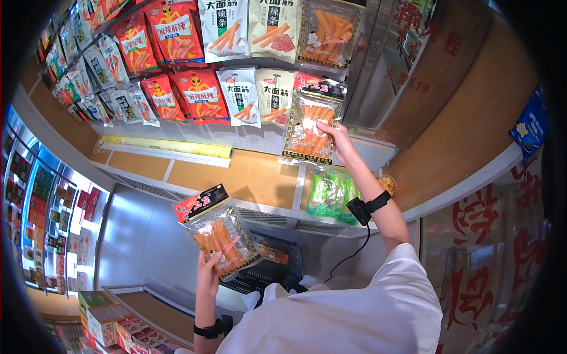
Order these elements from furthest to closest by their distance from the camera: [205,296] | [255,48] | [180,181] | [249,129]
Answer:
1. [180,181]
2. [249,129]
3. [255,48]
4. [205,296]

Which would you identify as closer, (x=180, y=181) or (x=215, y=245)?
(x=215, y=245)

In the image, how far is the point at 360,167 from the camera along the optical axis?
0.377 meters

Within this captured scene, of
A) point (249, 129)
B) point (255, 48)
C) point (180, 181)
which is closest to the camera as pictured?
point (255, 48)

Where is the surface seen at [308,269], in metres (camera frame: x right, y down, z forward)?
(0.239, 0.738, 1.325)

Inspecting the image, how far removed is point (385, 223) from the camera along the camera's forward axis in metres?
0.335

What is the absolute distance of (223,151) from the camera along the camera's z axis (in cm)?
101.2

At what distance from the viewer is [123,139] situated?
1074mm

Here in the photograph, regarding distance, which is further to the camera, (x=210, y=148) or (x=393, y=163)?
(x=210, y=148)

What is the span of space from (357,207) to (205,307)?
0.431 meters

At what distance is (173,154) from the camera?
3.359ft

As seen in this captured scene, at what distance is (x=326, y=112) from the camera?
42.0 cm

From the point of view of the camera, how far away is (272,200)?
0.929 meters

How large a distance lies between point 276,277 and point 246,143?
38.06 inches

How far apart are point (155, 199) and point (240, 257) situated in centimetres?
165.5

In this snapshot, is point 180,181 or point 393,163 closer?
point 393,163

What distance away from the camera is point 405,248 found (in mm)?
244

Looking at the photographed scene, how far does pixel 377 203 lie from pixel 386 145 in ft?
1.698

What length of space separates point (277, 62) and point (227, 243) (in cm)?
52.3

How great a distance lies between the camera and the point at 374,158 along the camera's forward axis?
830mm

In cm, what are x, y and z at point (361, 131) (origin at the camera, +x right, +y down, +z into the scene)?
(54.0, -30.2, 107.7)

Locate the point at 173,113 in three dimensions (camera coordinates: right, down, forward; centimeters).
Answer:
(-43.7, -26.9, 63.0)

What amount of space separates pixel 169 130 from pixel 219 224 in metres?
0.833
